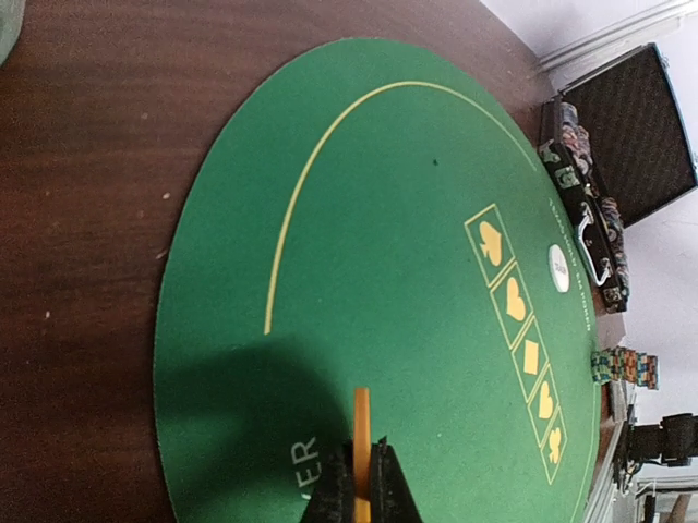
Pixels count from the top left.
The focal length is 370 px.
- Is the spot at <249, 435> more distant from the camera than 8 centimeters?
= yes
